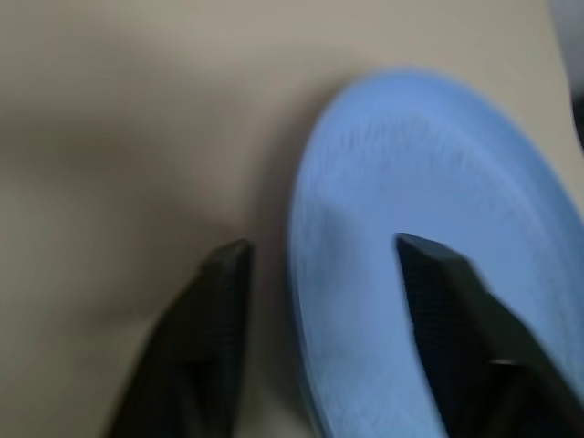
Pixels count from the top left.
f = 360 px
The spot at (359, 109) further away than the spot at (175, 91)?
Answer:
Yep
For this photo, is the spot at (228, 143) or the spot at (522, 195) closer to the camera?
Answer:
The spot at (228, 143)
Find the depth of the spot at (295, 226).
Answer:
11.7 centimeters
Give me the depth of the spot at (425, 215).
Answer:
16.7 centimeters
